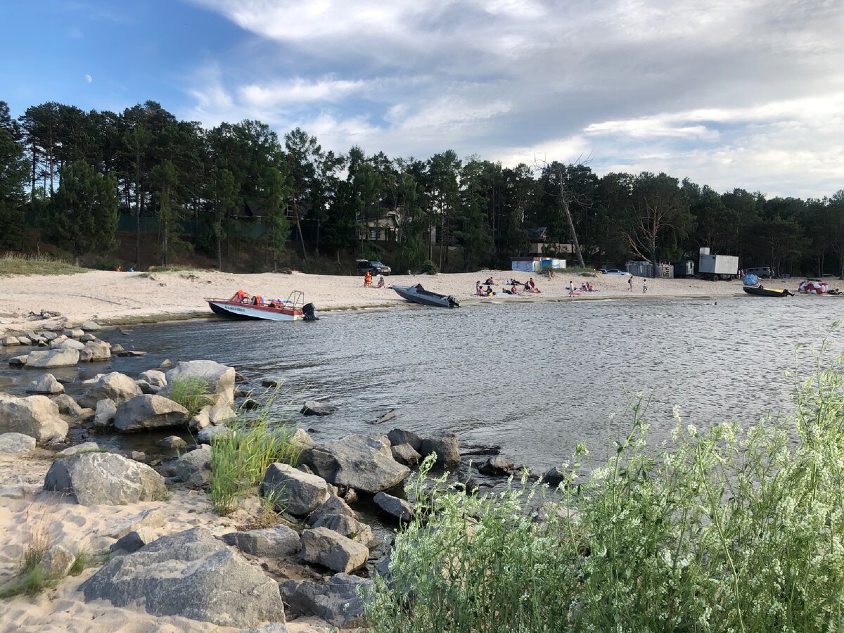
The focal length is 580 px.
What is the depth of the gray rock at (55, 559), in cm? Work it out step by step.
Opposite edges: (64, 546), (49, 576)
Real span ≈ 27.6 cm
Span in the image = √((64 − 49)² + (576 − 546)²) = 34 px
Distance = focal length × real span ÷ span in the image = 580 × 27.6 ÷ 34 = 470.8 cm
